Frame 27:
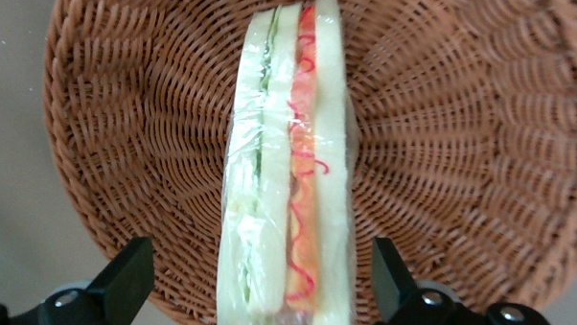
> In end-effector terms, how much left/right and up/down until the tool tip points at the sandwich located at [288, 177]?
Right 1.0 cm; up 3.4 cm.
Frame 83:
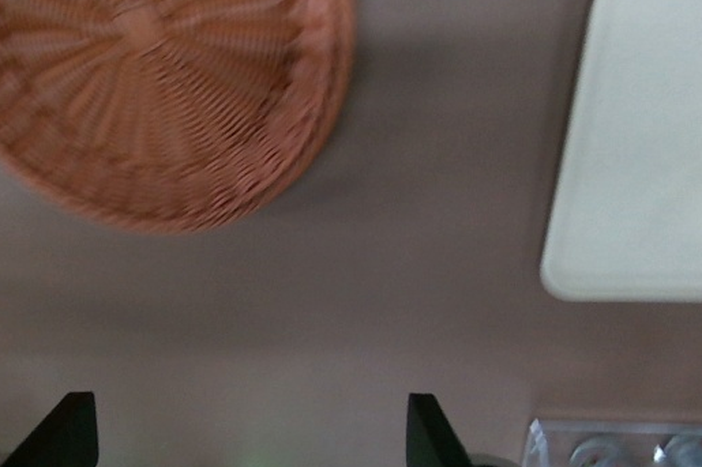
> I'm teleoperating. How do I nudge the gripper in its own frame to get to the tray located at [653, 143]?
Right 28.0 cm; up 7.9 cm; forward 24.2 cm.
